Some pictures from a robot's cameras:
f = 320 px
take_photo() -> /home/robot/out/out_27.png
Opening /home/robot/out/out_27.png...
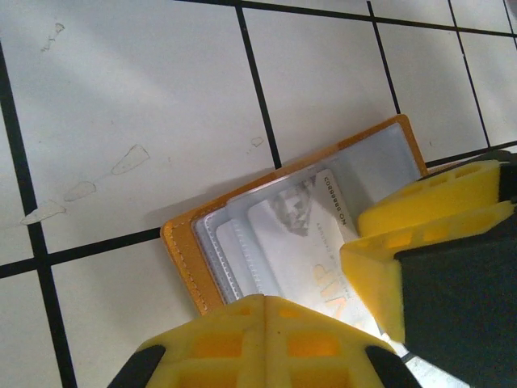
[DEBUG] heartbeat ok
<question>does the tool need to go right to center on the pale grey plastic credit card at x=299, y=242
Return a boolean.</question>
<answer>true</answer>
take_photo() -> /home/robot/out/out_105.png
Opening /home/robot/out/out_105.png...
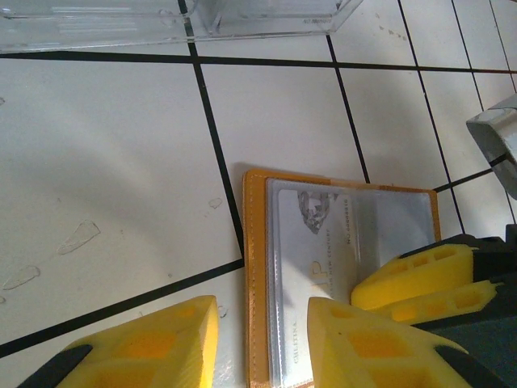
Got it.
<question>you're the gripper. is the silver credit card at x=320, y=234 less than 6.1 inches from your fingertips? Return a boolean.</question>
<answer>true</answer>
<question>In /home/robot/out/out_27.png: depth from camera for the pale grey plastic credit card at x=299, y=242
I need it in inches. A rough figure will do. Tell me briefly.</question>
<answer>Estimated at 5 inches.</answer>
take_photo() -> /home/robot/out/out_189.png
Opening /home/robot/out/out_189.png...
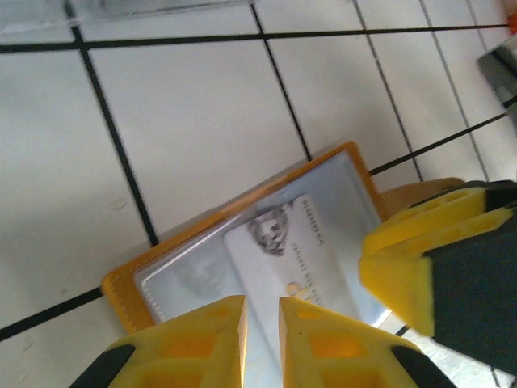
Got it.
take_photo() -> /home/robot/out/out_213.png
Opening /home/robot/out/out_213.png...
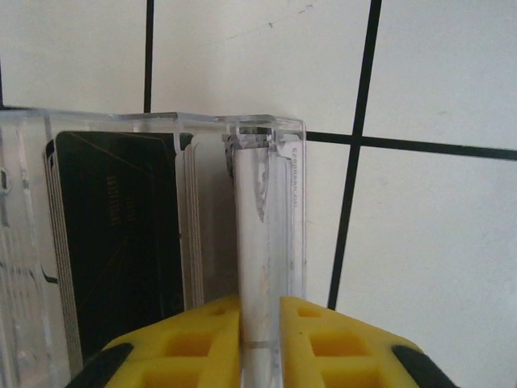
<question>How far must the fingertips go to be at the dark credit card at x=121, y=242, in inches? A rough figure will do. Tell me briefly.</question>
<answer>Around 2 inches to the dark credit card at x=121, y=242.</answer>
